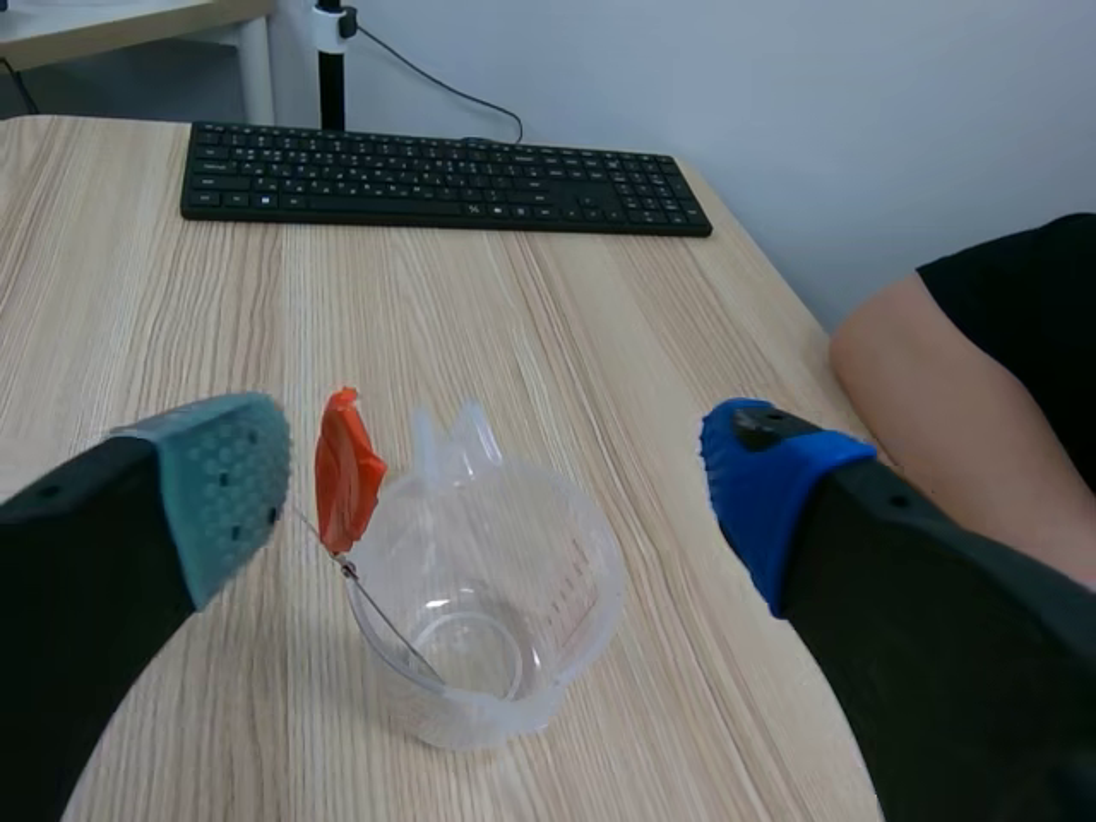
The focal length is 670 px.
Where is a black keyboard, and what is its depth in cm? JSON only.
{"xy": [249, 172], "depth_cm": 48.9}
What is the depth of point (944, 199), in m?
0.586
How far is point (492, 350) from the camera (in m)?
0.428
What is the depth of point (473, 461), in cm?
26.9
